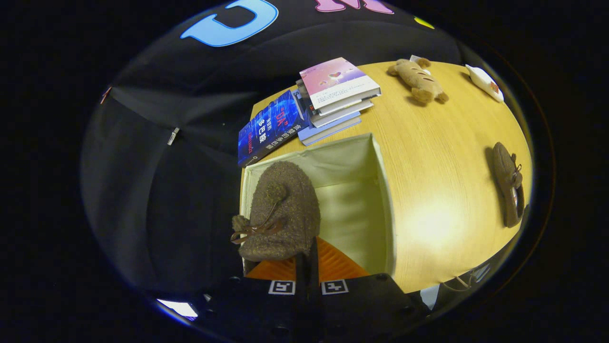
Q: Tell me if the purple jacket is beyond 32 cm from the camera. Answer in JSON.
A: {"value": null}
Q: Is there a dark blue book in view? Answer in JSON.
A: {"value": true}
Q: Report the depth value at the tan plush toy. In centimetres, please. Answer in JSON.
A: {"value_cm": 24.5}
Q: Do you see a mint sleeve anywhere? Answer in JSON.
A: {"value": false}
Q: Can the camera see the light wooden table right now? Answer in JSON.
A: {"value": true}
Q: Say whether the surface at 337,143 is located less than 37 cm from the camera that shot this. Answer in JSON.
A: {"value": true}
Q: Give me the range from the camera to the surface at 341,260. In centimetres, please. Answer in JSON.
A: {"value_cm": 9.6}
